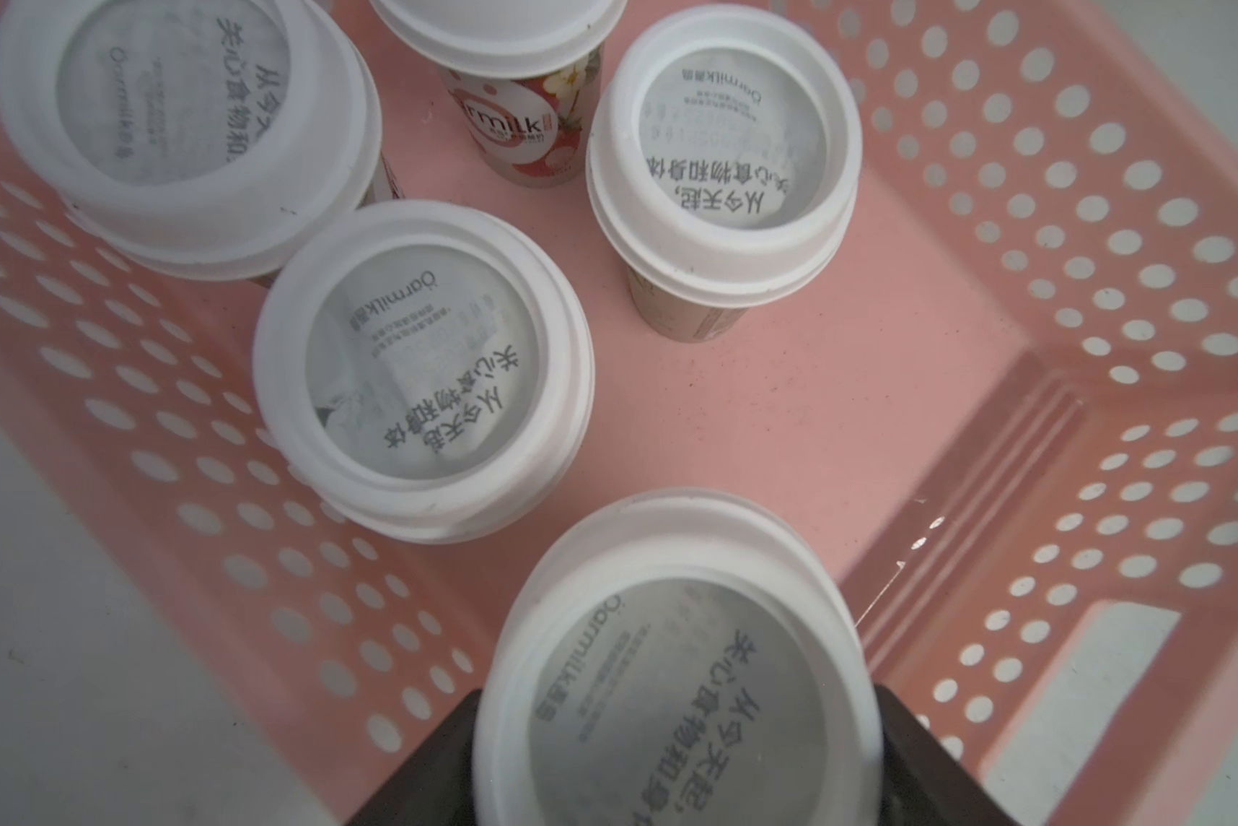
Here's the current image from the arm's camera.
How much is the width of the white-lidded cup at pixel (423, 349)?
A: 0.143 m B: 0.036 m C: 0.287 m D: 0.072 m

D

If I'm looking through this camera, how far away is the yogurt cup at pixel (509, 24)?
A: 0.546 m B: 0.060 m C: 0.262 m D: 0.126 m

D

Camera-to-white-lidded cup at pixel (423, 349) range?
A: 0.114 m B: 0.232 m

A

